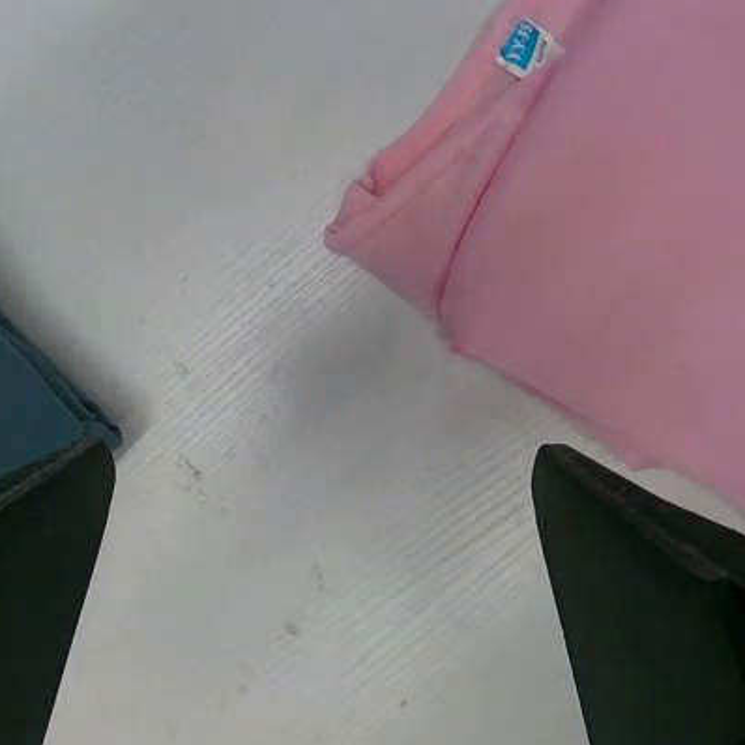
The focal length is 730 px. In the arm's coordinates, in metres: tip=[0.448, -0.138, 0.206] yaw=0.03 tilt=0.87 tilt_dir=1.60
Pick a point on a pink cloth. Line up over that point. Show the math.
Pink cloth: pixel (686, 229)
Spot straight below the gripper: (337, 403)
Gap right in the image ≈ 0.140 m
Gap up in the image ≈ 0.073 m
Image right, in the arm's axes = (cos(yaw), sin(yaw)) = (cos(0.03), sin(0.03)) = (1.000, 0.030)
Image up, in the arm's axes = (-sin(yaw), cos(yaw)) = (-0.030, 1.000)
Move = gap right × image right + gap up × image up = 0.140 × (1.000, 0.030) + 0.073 × (-0.030, 1.000) = (0.138, 0.077) m
New position = tip + move = (0.448, -0.138) + (0.138, 0.077) = (0.586, -0.061) m
Distance to move = √(0.138² + 0.077²) = 0.158 m
Lined up to begin with (within 0.02 m)? 0.158 ≥ 0.02, so no
